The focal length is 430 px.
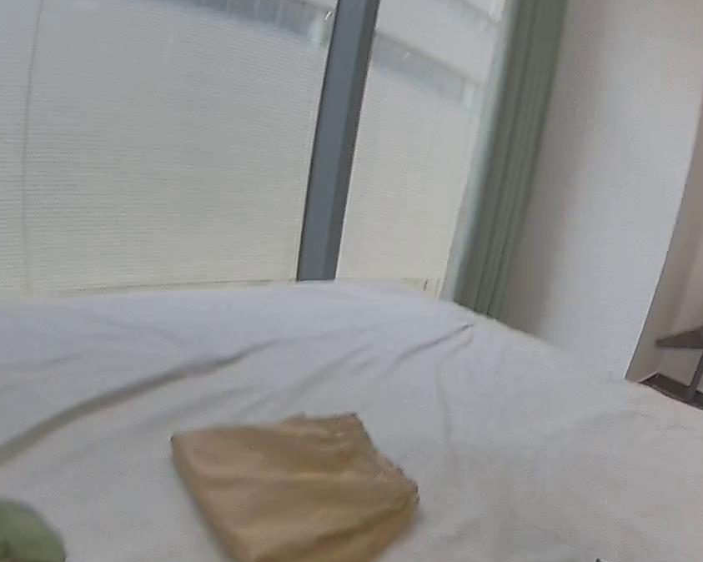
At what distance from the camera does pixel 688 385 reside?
198.1 cm

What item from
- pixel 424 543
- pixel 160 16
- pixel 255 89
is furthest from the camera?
pixel 255 89

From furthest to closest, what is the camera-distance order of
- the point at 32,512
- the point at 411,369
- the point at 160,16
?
the point at 160,16 > the point at 411,369 > the point at 32,512

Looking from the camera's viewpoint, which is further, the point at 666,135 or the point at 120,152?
the point at 666,135

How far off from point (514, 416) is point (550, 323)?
57.94 inches

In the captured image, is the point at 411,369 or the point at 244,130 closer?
the point at 411,369

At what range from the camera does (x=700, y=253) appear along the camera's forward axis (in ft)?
6.65

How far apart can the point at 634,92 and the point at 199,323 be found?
2.09m

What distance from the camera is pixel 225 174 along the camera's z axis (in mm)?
1459

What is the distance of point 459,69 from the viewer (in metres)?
1.84

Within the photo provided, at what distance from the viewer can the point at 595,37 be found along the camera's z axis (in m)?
1.86

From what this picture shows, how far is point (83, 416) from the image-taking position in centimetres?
54.8

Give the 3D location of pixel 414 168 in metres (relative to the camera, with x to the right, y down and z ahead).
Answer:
(0.266, -0.485, 1.837)

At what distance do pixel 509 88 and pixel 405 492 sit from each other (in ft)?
6.38

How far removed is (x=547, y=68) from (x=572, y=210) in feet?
2.40

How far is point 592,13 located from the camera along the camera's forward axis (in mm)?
1856

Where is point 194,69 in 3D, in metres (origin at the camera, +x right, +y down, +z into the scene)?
(-0.495, -0.680, 1.295)

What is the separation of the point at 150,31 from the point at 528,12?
5.370 feet

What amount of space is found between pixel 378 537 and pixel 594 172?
204.6 cm

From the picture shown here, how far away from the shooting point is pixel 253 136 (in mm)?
1487

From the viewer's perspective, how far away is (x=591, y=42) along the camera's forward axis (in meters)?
1.87

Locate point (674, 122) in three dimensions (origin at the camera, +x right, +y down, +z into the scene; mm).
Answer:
(1428, -778, 1626)

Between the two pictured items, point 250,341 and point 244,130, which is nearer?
point 250,341
